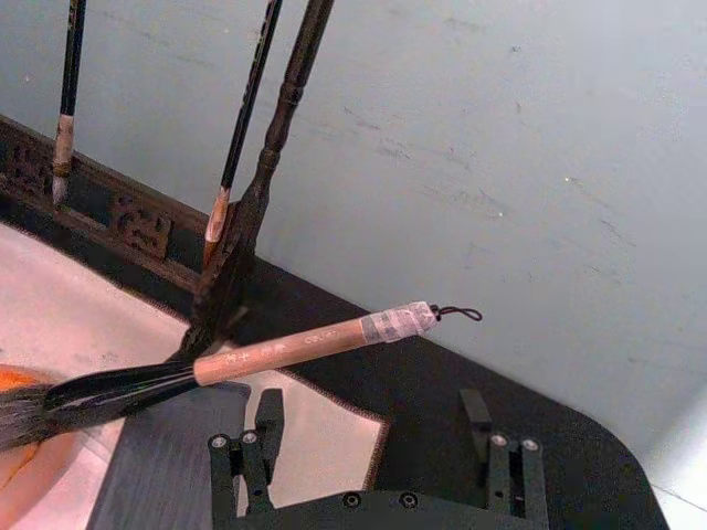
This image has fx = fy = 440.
The brush at x=284, y=352 sits 7.9 in from the camera.
From the lens, point x=296, y=463 is about 11.1 in away.
From where the picture was taken, point x=544, y=363 is about 18.0 in away.
Point x=435, y=57 appears at a camera distance of 15.0 in.
Along the viewing axis, point x=687, y=499 lies beyond point x=506, y=38 by 4.1 in.
